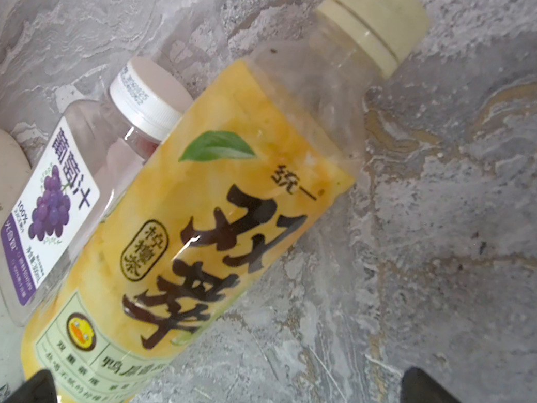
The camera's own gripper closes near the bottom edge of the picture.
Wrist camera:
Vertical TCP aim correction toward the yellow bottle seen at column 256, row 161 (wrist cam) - Up.
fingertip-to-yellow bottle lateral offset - 1.0 centimeters right.
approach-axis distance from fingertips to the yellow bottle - 2.9 centimeters.
